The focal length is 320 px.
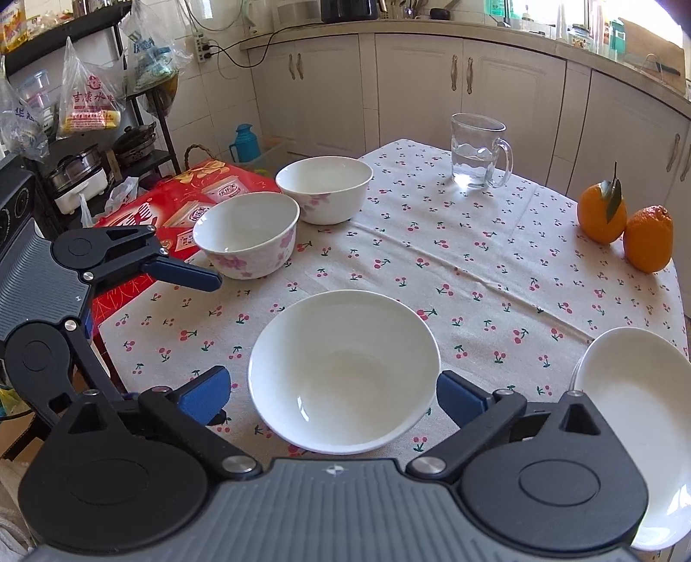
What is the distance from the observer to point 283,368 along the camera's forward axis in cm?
19.0

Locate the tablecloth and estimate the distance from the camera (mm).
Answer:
[475, 267], 304 mm

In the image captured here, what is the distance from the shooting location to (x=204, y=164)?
62.1 cm

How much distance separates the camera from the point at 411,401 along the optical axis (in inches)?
6.61

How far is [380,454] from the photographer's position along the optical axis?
0.179 m

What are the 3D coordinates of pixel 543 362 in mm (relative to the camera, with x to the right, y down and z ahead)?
(172, 53, 222)

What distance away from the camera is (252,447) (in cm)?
19.7

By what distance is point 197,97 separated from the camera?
4.390 ft

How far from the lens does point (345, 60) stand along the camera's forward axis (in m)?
1.122

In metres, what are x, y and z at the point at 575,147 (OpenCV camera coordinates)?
(0.801, -0.498, 0.762)

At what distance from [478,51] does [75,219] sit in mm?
1556

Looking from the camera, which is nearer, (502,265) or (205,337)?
(205,337)

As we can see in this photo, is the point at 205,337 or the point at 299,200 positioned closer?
the point at 205,337

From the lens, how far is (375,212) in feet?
1.250

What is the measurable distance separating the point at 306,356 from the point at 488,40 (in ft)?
3.732

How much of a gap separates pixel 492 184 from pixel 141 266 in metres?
0.454

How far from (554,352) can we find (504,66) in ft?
3.412

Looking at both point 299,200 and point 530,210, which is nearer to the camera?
point 299,200
